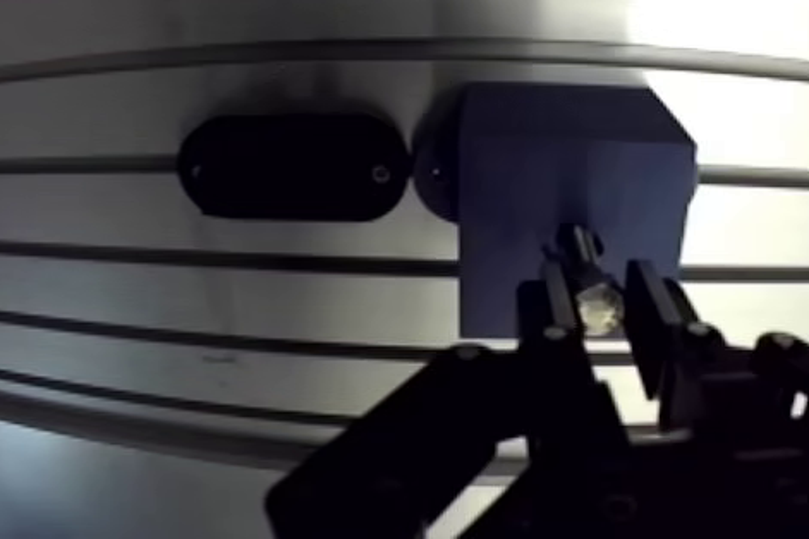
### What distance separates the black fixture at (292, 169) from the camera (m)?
From the viewpoint of this photo, the black fixture at (292, 169) is 0.264 m away.

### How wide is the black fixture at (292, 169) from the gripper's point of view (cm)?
The width of the black fixture at (292, 169) is 4.5 cm.

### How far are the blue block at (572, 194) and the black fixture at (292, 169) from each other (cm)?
The distance of the blue block at (572, 194) from the black fixture at (292, 169) is about 12.2 cm.

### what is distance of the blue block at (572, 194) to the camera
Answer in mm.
The z-distance from the camera to the blue block at (572, 194) is 205 mm.

